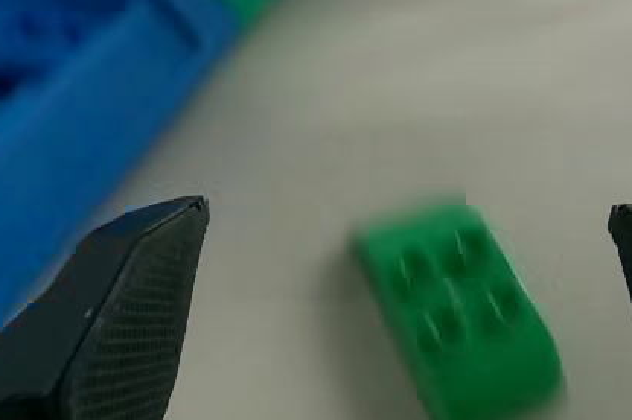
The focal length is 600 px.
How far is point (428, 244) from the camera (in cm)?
15.3
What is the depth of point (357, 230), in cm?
17.2
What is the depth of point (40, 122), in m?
0.14
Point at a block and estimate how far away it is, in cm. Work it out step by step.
Pixel: (460, 318)
Edges: (411, 211), (509, 417)
Size in pixels = sqrt((509 - 411)^2 + (417 - 211)^2) = 228 px
Real size: about 5.7 cm
Depth = focal length * real size / size in pixels = 600 * 5.7 / 228 = 15.0 cm
